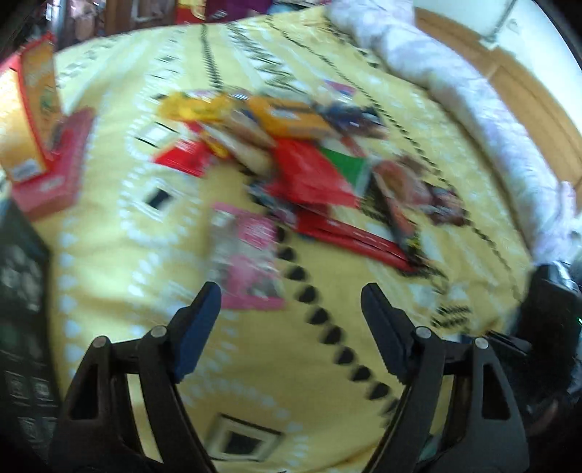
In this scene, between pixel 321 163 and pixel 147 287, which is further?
pixel 321 163

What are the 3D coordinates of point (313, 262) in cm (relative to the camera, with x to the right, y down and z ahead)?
(2.1, 2.5, 17.6)

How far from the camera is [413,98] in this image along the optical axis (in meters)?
0.456

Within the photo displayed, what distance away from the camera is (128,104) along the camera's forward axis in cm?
21.5

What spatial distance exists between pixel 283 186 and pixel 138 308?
13.9 centimetres

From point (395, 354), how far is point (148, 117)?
1.044 ft

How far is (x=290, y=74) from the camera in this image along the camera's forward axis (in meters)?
0.384

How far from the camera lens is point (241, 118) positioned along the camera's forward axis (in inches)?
7.19

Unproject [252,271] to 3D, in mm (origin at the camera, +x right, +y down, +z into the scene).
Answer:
(-25, 29, 157)

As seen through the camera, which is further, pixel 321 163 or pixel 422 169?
pixel 422 169

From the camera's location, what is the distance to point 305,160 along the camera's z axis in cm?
18.4

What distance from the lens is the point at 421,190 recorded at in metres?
0.241

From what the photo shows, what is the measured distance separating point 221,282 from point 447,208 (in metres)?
0.292

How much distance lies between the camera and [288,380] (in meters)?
0.115

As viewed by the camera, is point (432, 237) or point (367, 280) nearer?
point (367, 280)

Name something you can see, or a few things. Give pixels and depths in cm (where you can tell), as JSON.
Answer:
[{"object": "yellow bedspread", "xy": [109, 254], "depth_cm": 12.6}, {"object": "black box", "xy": [21, 291]}, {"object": "orange box", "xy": [29, 109]}, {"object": "flat red box", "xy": [55, 170]}, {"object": "pink snack packet", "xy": [251, 258], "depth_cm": 16.2}]

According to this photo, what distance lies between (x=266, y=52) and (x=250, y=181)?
0.494 meters

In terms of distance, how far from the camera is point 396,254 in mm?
192
